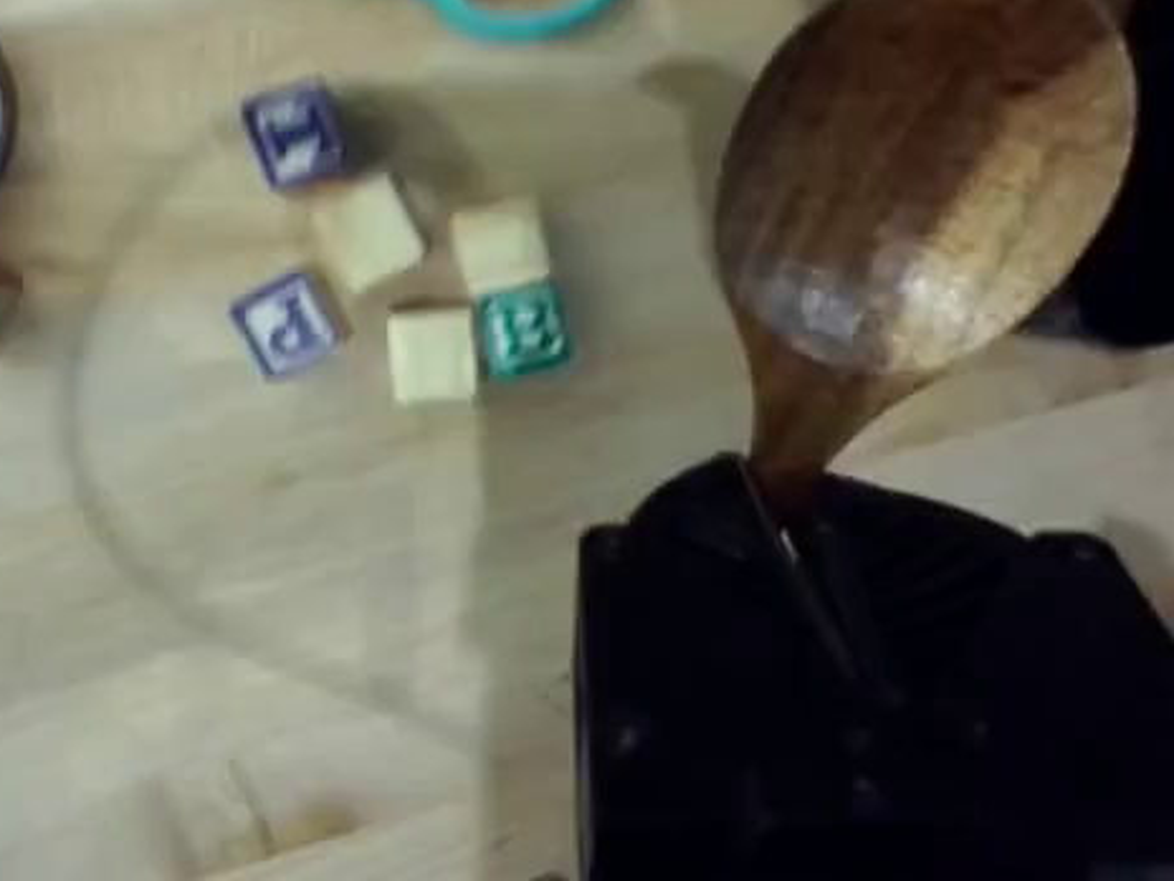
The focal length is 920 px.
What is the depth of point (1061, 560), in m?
0.158
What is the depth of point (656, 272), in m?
0.364
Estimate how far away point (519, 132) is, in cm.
34.9
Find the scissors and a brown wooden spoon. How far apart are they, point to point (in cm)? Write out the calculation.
Scissors: at (494, 21), depth ≈ 33.0 cm
Brown wooden spoon: at (932, 145), depth ≈ 16.8 cm
Offset in the image plane ≈ 13.2 cm
Depth offset = 33.0 - 16.8 = 16.2 cm
Total distance = √(offset in the image plane² + depth offset²) = √(13.2² + 16.2²) = 20.9 cm
